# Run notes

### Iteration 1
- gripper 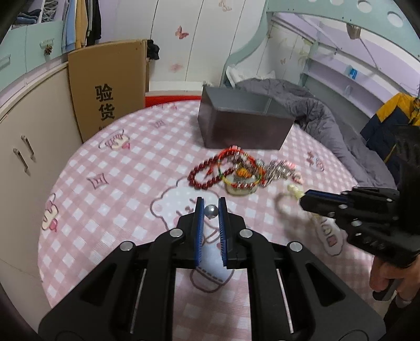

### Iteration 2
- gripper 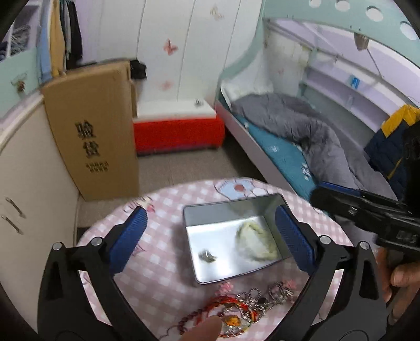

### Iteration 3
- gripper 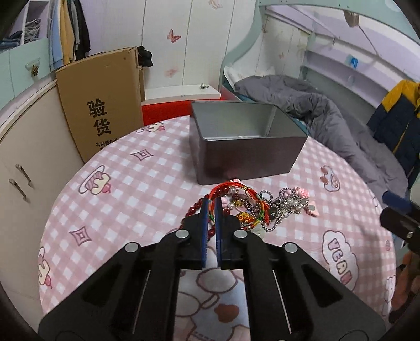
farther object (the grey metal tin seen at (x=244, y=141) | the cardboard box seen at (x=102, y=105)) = cardboard box
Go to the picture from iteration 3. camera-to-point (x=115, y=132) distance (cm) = 80
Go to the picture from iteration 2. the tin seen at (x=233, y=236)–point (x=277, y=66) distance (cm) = 183
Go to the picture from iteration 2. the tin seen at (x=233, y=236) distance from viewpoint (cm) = 23
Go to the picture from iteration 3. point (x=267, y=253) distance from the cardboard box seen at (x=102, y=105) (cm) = 91
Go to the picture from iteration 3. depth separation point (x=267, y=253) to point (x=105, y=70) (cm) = 49
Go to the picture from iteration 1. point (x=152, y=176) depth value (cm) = 19
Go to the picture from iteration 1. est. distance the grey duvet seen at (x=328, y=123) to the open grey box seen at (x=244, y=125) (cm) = 92
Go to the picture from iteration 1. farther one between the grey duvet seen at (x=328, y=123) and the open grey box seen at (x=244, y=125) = grey duvet
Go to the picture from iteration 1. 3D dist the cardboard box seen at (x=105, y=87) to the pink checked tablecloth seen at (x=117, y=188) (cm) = 80
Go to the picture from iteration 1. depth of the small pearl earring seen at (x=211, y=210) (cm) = 12
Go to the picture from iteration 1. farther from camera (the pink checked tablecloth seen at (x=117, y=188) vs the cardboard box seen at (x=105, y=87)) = cardboard box
